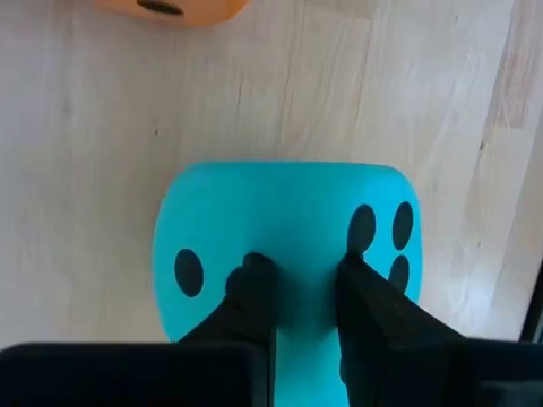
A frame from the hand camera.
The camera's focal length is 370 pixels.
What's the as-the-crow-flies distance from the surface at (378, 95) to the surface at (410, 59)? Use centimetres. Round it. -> 3 cm
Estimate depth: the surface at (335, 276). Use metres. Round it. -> 0.09 m
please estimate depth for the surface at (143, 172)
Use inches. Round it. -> 7 in
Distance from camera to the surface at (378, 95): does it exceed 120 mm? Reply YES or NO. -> YES
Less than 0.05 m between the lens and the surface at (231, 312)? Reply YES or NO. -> NO
